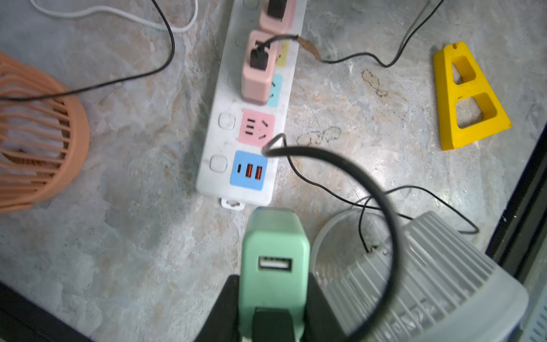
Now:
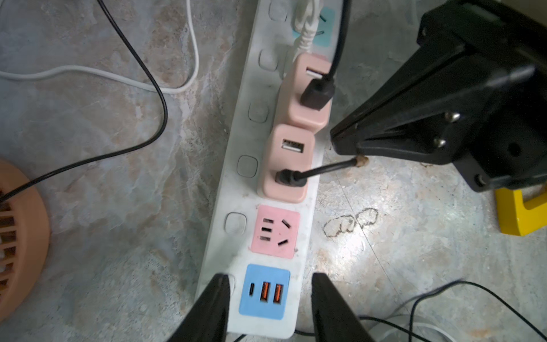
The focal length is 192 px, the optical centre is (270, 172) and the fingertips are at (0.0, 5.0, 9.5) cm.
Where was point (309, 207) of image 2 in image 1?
[282, 112]
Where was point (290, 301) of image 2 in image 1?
[267, 178]
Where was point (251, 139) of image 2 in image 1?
[238, 60]
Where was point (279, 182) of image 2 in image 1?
[253, 66]
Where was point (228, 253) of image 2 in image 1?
[222, 141]
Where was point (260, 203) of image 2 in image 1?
[245, 107]
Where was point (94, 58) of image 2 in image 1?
[116, 3]
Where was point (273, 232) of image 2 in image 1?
[254, 129]
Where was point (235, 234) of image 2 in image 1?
[226, 128]
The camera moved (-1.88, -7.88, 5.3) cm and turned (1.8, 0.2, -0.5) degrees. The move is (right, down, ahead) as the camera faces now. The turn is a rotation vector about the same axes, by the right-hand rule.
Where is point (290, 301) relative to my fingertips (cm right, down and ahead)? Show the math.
Same point in image 1: (267, 178)
Lens distortion: small
With the camera's turn undone = (267, 178) rotated by (-1.8, -0.2, 0.5) degrees = (266, 184)
Shift in y = 184 − 301 = -117 px
Pixels from centre = 184 − 172 = 12 px
Depth = (focal length × move down − pixels from centre × move ahead) / shift = (192 × (-7.88) − 12 × 5.3) / (-117) = (-1512.96 − 63.6) / (-117) = -1576.56 / (-117) = 13.5 cm
Right of the camera ≈ 1.4 cm
Down from the camera ≈ 8.5 cm
Offset = (right, down, depth) − fingertips = (1.4, 8.5, 13.5) − (0.0, 5.0, 9.5) = (1.4, 3.5, 4.0) cm
Between the fingers? no
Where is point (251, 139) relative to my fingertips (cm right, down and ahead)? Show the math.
Same point in image 1: (238, 60)
Lens distortion: small, but non-square pixels can throw off triangulation
Estimated depth ≈ 14.9 cm
Right of the camera ≈ -1.5 cm
Down from the camera ≈ -2.4 cm
Offset = (right, down, depth) − fingertips = (-1.5, -2.4, 14.9) − (0.0, 5.0, 9.5) = (-1.5, -7.4, 5.4) cm
Between the fingers? no
